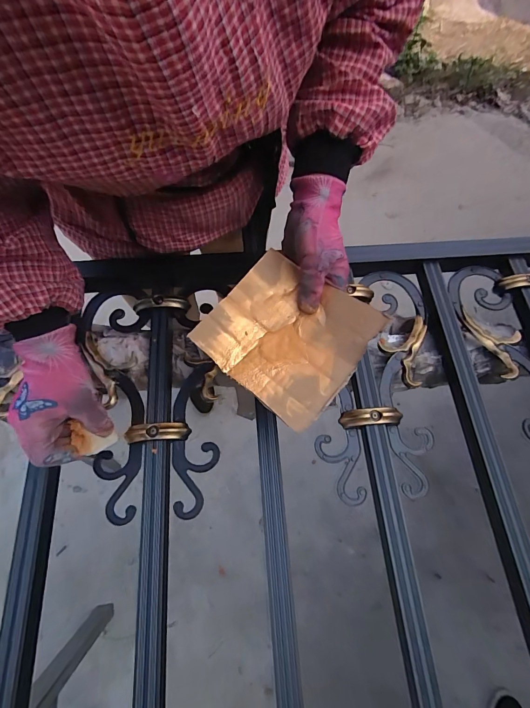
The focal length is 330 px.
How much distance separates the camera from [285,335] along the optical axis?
0.345m

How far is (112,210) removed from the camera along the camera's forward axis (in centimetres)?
38.5

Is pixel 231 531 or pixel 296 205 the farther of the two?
pixel 231 531

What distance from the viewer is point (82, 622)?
85.6 cm

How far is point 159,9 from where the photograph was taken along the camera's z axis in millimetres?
150

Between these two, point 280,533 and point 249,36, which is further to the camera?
point 280,533

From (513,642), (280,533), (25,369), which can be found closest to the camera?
(25,369)

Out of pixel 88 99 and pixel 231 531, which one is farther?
pixel 231 531

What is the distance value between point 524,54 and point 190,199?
2.533 meters

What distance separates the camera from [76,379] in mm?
333

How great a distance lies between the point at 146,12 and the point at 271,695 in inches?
50.76

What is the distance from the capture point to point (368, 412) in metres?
0.405

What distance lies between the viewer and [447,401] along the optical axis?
43.79 inches

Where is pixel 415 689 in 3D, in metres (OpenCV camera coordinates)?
(0.147, 0.327, 0.321)

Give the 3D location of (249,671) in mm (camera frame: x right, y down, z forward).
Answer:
(-42, 860, 891)

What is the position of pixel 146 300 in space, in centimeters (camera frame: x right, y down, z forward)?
(-16.8, -7.6, 46.6)

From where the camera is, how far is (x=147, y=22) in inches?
6.06

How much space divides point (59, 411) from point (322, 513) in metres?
0.967

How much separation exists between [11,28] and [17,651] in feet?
1.621

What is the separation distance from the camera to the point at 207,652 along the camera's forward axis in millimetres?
896

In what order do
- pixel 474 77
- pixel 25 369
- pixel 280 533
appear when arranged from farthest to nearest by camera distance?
pixel 474 77 → pixel 280 533 → pixel 25 369

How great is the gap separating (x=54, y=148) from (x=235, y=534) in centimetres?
104.7

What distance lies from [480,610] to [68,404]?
50.78 inches
